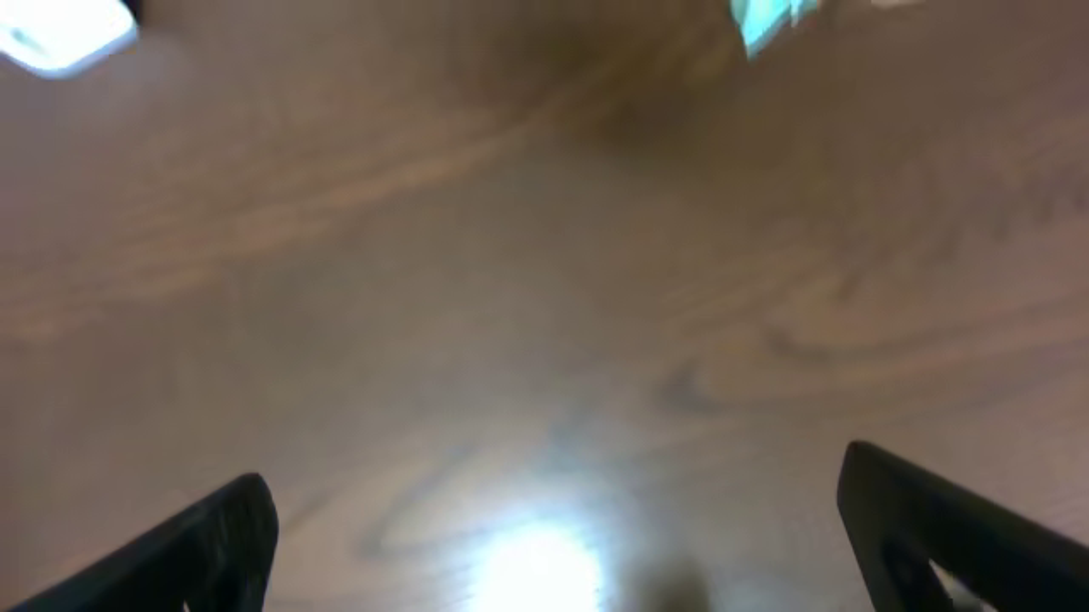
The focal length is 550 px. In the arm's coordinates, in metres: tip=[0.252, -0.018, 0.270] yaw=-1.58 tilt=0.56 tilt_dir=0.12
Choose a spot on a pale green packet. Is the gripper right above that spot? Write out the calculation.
Pale green packet: pixel (758, 28)
Where the gripper would land: (575, 407)
Error right in the picture ≈ 0.124 m
Error up in the picture ≈ 0.256 m
Picture right, in the arm's axes = (cos(yaw), sin(yaw)) = (cos(-1.58), sin(-1.58)) = (-0.009, -1.000)
Picture up, in the arm's axes = (-sin(yaw), cos(yaw)) = (1.000, -0.009)
Move = error right × picture right + error up × picture up = 0.124 × (-0.009, -1.000) + 0.256 × (1.000, -0.009) = (0.255, -0.126) m
Target = tip + move = (0.252, -0.018) + (0.255, -0.126) = (0.507, -0.144) m
Distance to move = √(0.255² + (-0.126)²) = 0.284 m
Lined up (within 0.02 m)? 0.284 ≥ 0.02, so no
